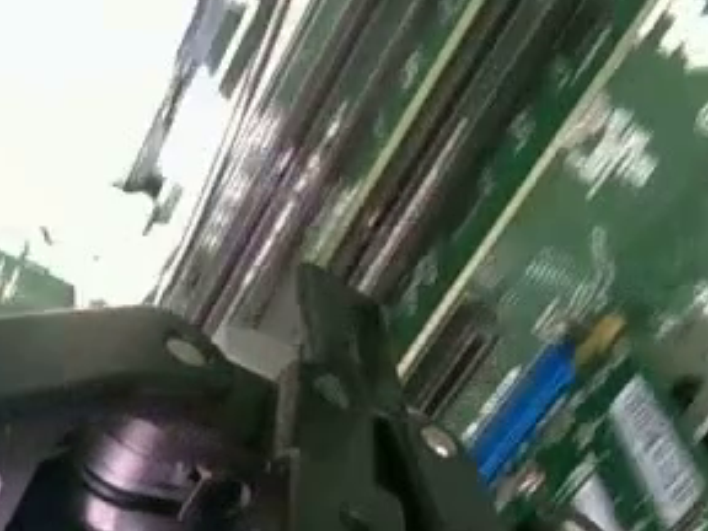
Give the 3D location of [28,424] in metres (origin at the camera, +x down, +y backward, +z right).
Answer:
(0.015, -0.090, -0.031)

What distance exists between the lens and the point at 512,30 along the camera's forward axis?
6.88 inches

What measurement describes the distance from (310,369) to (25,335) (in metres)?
0.040

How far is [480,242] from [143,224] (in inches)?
2.54

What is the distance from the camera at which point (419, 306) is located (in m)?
0.196

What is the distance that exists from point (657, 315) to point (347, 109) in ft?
0.241

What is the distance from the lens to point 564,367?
0.648 ft

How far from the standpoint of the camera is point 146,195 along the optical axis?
184mm

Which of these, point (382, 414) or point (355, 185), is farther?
point (355, 185)

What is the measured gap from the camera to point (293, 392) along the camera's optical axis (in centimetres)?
12.0

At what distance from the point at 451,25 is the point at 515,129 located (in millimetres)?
22

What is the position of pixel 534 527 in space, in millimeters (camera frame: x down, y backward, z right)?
(32, -118, 22)

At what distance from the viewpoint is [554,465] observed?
0.627 feet

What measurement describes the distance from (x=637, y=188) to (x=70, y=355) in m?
0.122

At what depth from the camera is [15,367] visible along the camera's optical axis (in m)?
0.092

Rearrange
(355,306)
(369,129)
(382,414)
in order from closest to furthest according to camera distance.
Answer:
(382,414) → (355,306) → (369,129)

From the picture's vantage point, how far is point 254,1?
0.169 meters

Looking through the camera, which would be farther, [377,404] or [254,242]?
[254,242]

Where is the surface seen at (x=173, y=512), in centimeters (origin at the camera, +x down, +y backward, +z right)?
(2.8, -10.8, -2.1)

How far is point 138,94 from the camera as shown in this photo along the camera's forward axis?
17.4 centimetres

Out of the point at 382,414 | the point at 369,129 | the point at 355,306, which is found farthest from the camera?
the point at 369,129

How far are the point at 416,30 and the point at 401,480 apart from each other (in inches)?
3.37

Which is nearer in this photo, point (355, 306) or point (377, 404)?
point (377, 404)
